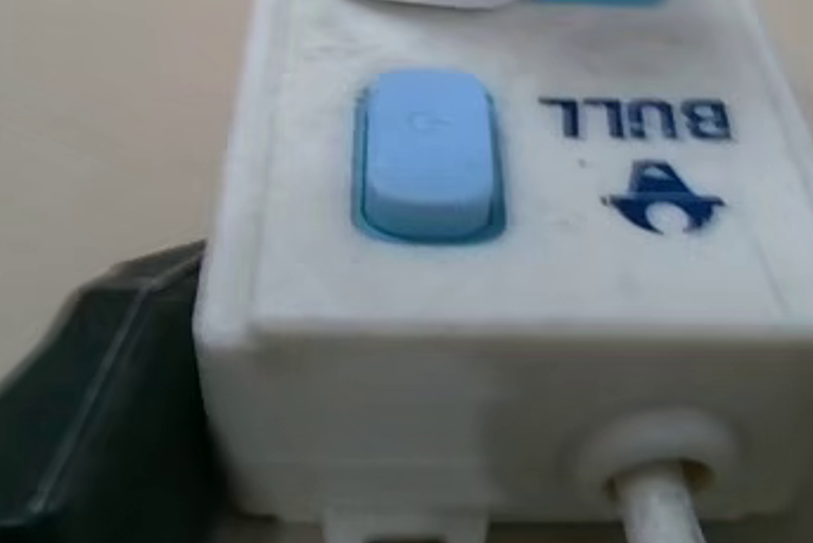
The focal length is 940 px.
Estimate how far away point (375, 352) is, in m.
0.069
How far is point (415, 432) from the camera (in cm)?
7.5
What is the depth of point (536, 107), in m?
0.085
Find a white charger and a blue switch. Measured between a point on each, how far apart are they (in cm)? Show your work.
White charger: at (536, 264), depth ≈ 7.3 cm
Blue switch: at (432, 174), depth ≈ 7.4 cm
Offset across the image ≈ 1.1 cm
Depth offset = 7.4 - 7.3 = 0.1 cm
Distance = √(offset across the image² + depth offset²) = √(1.1² + 0.1²) = 1.1 cm
